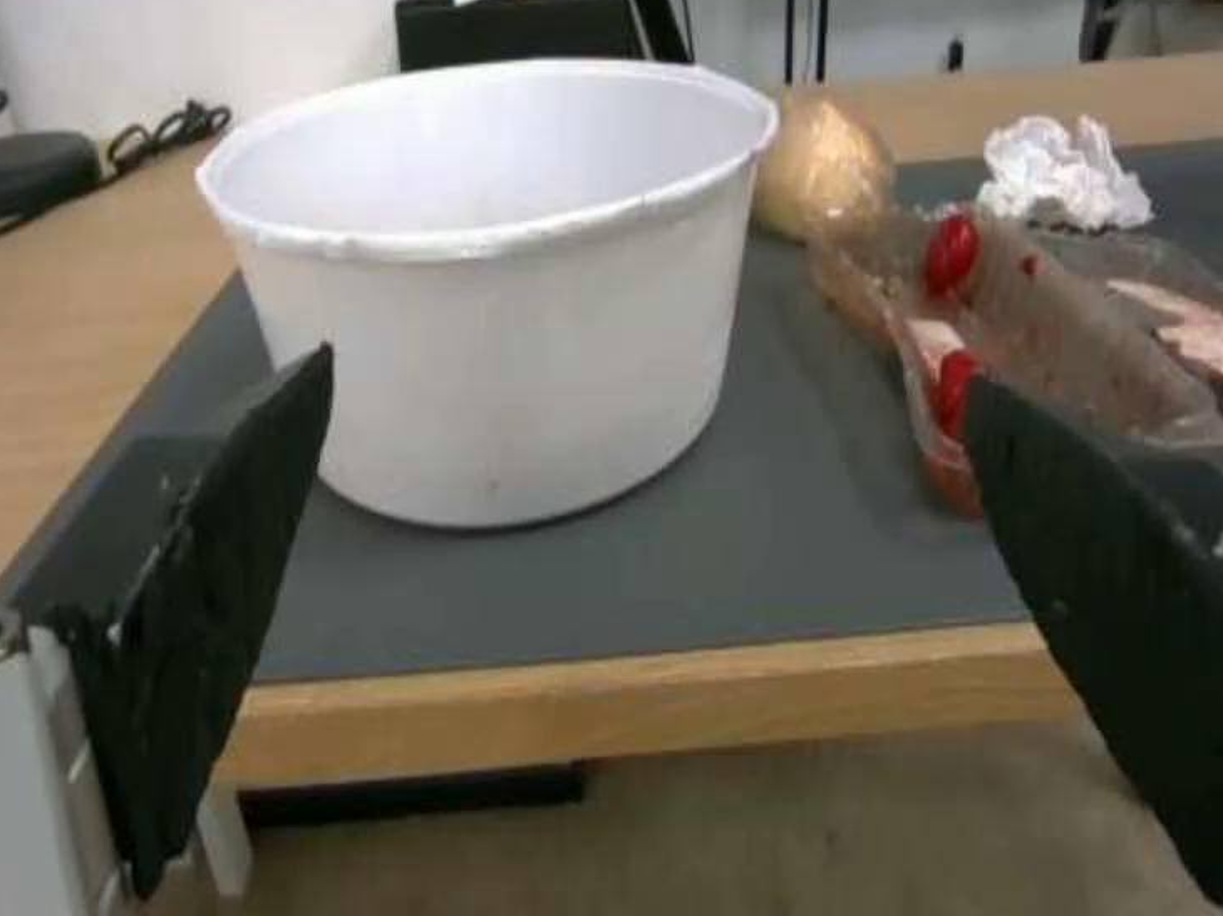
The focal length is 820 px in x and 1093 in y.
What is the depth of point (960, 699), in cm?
25.5
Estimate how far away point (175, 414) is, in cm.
38.3
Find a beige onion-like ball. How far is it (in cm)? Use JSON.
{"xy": [821, 164], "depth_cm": 45.9}
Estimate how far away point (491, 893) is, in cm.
111.4
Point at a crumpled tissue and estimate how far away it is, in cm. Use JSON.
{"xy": [1064, 173], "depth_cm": 46.9}
